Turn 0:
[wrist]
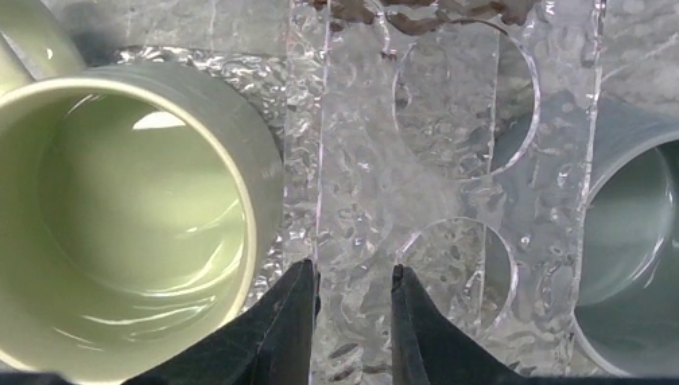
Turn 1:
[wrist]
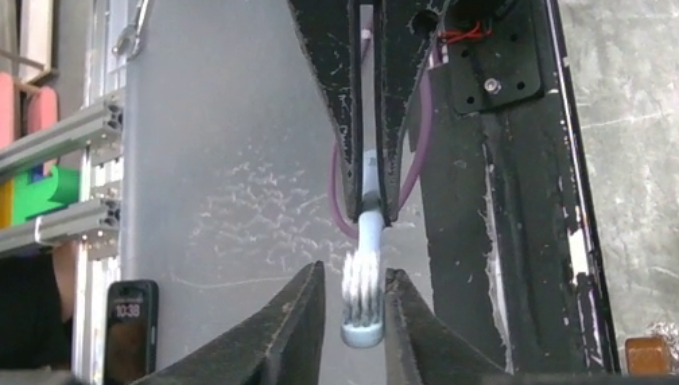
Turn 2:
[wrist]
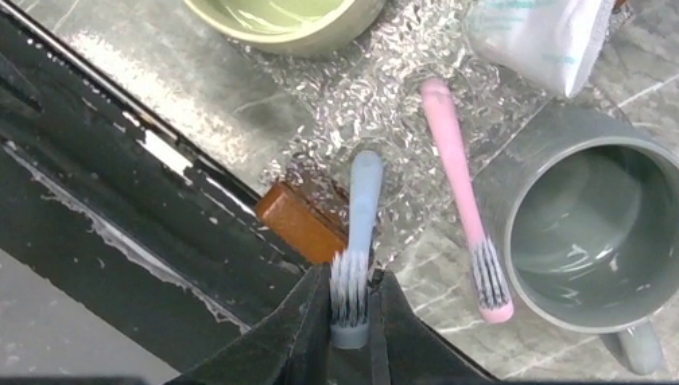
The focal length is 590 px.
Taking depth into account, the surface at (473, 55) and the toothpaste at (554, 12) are 8.1 centimeters apart.
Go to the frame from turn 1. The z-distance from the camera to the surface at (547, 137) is 42.0 centimeters.
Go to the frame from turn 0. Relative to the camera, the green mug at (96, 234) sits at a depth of 25.7 centimeters.
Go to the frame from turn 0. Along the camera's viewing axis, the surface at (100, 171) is 25.2 centimeters out.
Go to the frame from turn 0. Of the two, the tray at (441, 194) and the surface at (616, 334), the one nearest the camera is the tray at (441, 194).
